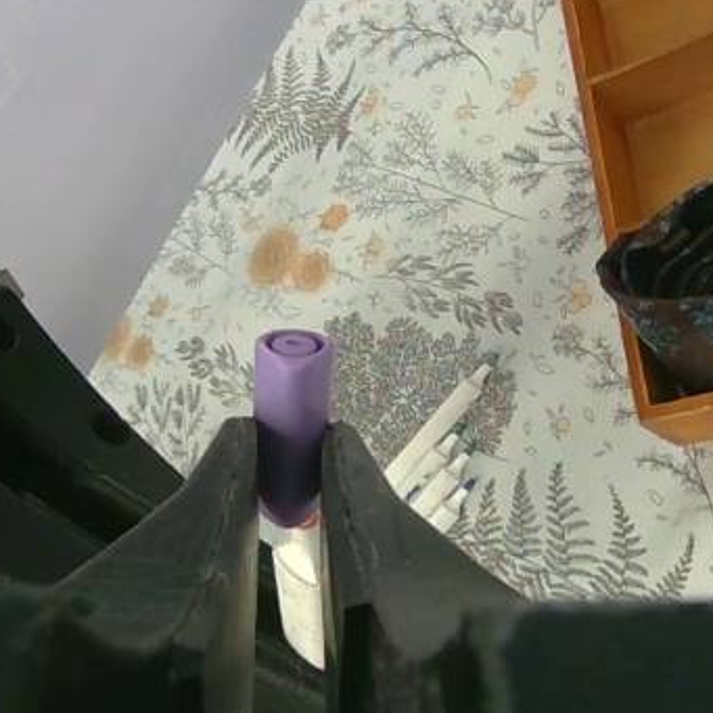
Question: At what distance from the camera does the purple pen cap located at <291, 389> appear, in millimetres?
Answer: 136 mm

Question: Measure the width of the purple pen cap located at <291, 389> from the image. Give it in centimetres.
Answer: 1.0 cm

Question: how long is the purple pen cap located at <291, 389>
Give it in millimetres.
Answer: 31 mm

